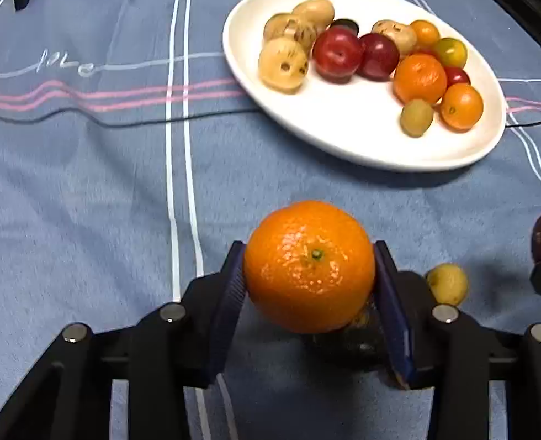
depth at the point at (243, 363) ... 6 in
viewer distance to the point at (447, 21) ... 13 in
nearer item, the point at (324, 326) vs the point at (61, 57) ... the point at (324, 326)
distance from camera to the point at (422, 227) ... 8 in
